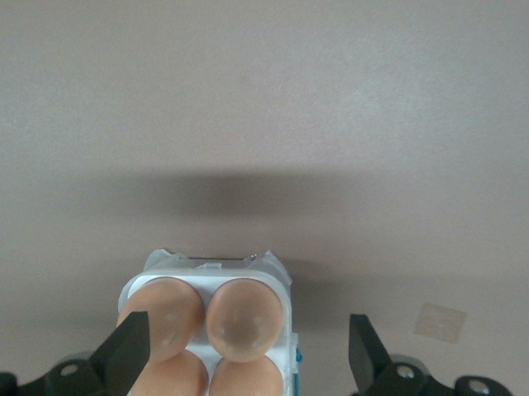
The remaining forward travel before the fingers are even with the orange-brown egg at (240, 385) is 1.5 cm.
Lining the jaws up with the orange-brown egg at (240, 385) requires a translation of 0.8 cm left and 4.4 cm down.
